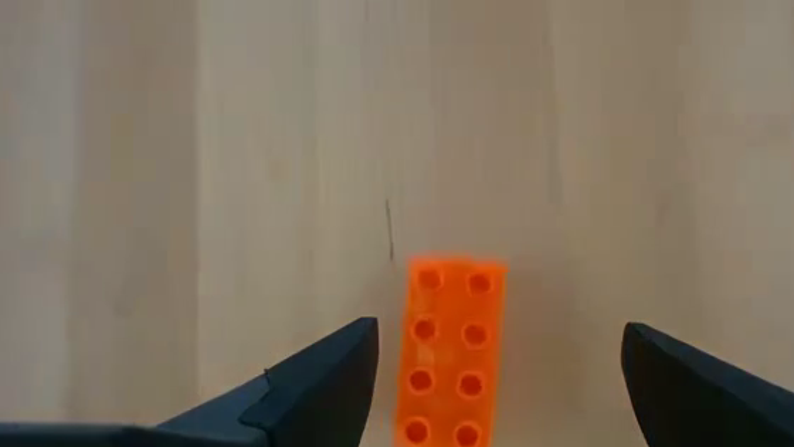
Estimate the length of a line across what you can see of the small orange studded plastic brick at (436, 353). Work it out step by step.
True size: about 3.2 cm
Endpoints: (401, 350), (500, 359)
Size in the image = sqrt((500 - 401)^2 + (359 - 350)^2) = 99 px
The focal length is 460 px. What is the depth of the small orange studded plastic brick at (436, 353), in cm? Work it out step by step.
Depth = focal length * true size / size in the image = 460 * 3.2 / 99 = 14.9 cm
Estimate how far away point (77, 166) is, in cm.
18.4
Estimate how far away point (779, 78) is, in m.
0.184
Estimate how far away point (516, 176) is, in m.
0.181
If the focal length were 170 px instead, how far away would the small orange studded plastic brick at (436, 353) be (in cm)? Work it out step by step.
Depth = focal length * true size / size in the image = 170 * 3.2 / 99 = 5.5 cm
